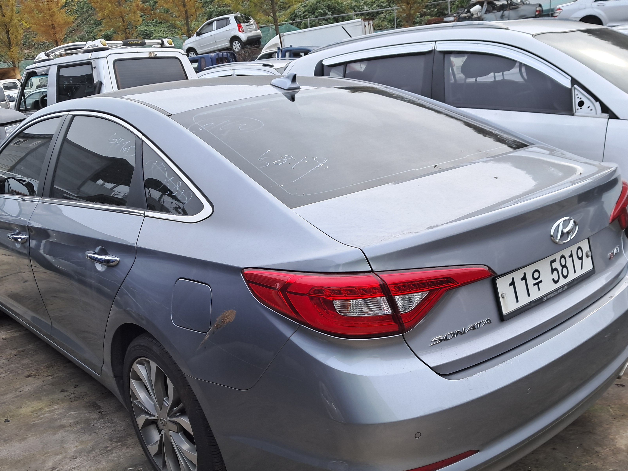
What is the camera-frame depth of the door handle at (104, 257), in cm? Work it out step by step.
Opposite edges: (85, 255), (119, 261)
Real span across the view ≈ 11.9 cm
Apparent span = √((119 − 85)² + (261 − 255)²) = 35 px
Focal length ≈ 630 px
Depth = focal length × real span ÷ apparent span = 630 × 11.9 ÷ 35 = 214.2 cm
